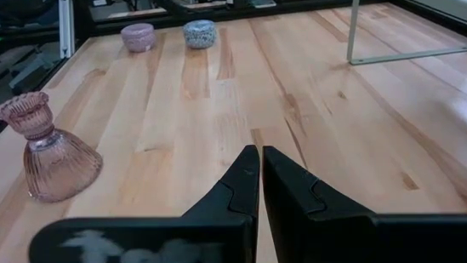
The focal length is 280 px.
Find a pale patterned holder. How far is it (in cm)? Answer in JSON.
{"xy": [63, 162], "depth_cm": 25.6}
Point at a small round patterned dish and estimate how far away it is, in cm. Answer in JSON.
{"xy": [199, 30], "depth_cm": 50.4}
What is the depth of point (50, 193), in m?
0.256
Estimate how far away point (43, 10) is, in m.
2.123
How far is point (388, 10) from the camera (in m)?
0.616
